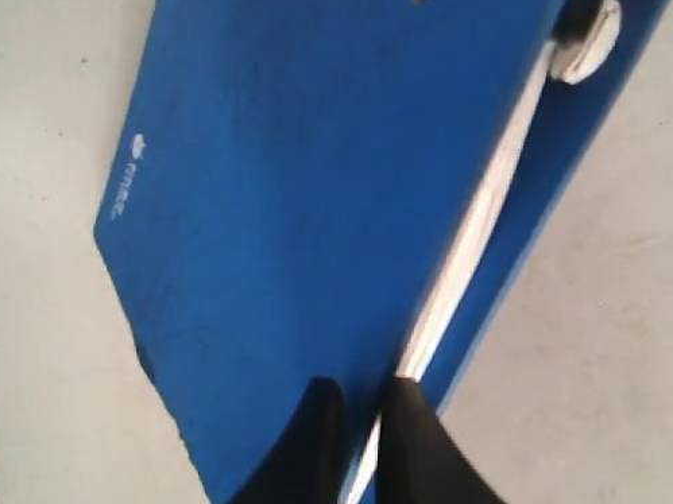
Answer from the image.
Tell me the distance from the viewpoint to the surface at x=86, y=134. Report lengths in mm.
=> It's 309 mm away.
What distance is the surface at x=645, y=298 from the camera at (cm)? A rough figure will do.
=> 18 cm from the camera.
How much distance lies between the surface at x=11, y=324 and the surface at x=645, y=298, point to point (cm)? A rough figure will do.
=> Somewhere around 27 cm.
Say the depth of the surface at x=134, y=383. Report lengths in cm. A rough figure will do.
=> 27 cm or so.
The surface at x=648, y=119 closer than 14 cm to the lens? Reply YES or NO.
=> NO
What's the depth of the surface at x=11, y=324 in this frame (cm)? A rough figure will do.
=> Roughly 31 cm from the viewpoint.
